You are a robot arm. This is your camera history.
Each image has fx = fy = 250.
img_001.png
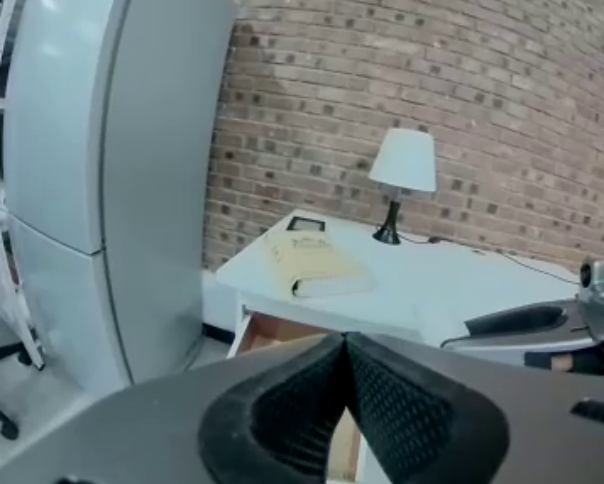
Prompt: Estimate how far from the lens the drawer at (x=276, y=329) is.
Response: around 634 millimeters

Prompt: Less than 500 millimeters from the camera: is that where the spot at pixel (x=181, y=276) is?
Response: nope

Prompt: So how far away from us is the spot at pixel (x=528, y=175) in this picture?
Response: around 791 millimeters

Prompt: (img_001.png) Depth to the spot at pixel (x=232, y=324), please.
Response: around 1244 millimeters

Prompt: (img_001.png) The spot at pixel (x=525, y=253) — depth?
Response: around 893 millimeters

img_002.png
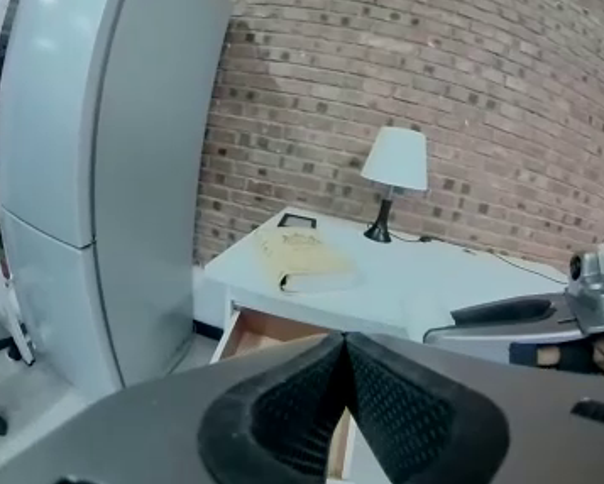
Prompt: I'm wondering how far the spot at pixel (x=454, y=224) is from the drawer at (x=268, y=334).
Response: around 824 millimeters

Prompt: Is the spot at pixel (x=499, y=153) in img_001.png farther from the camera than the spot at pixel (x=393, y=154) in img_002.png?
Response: yep

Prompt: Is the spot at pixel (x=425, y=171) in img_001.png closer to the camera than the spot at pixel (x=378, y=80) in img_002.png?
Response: yep

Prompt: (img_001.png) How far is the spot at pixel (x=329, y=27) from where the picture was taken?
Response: around 781 millimeters

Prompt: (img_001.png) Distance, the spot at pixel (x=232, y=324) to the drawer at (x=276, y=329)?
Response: around 696 millimeters

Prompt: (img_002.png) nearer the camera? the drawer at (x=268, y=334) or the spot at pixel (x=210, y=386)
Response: the spot at pixel (x=210, y=386)

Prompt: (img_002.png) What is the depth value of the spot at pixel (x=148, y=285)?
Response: around 855 millimeters

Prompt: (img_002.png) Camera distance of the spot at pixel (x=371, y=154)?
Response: around 749 millimeters

